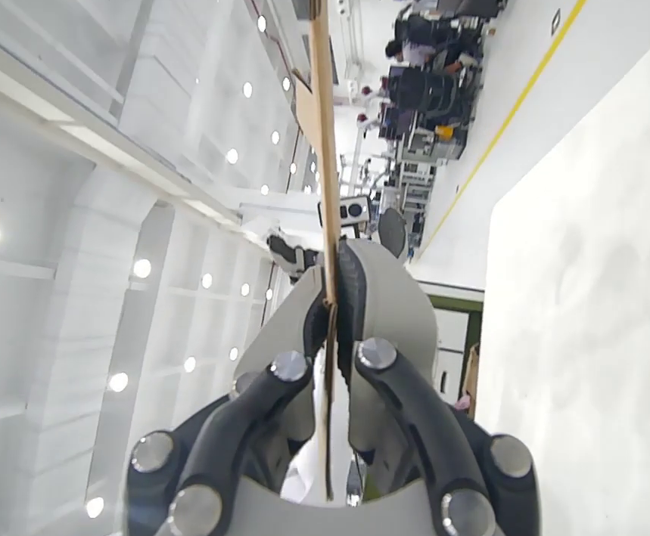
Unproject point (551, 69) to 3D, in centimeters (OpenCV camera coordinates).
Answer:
(127.2, -113.1, 185.2)

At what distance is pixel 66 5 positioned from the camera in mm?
3278

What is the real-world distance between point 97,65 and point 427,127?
3.545m

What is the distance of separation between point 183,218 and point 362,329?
583.6cm

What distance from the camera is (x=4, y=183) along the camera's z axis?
329.3cm

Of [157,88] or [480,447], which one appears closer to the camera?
[480,447]

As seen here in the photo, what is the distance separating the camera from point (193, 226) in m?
5.705

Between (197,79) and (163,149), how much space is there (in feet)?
3.719

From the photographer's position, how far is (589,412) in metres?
0.324

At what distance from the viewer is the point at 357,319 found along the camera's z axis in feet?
0.317

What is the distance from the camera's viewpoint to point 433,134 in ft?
12.421

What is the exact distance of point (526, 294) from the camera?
501 mm

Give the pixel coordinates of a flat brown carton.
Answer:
[318,69]

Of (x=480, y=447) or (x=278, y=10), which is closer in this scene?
(x=480, y=447)

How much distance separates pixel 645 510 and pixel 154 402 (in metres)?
5.894

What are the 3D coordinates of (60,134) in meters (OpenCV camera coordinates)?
(-2.573, -1.307, 3.493)

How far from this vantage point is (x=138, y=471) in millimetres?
69

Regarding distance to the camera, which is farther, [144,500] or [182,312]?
[182,312]
